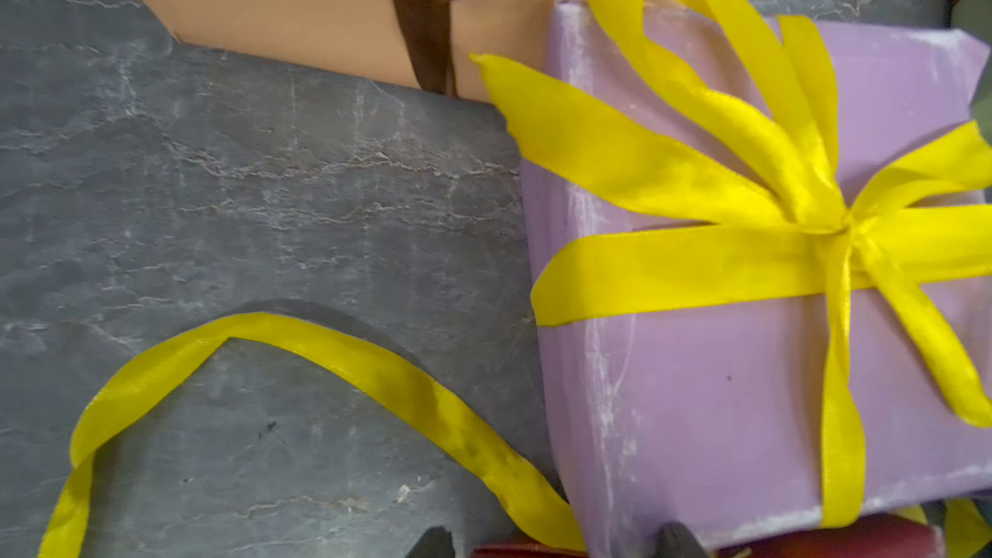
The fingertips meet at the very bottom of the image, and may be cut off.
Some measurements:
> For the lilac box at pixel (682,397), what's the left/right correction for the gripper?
right: 1.3 in
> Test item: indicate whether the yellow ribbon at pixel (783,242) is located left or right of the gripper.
right
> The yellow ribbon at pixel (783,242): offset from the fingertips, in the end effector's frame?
right: 2.4 in, up: 2.3 in, forward: 1.5 in
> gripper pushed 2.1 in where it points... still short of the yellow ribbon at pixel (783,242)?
no
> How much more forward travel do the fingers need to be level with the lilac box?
about 0.6 in
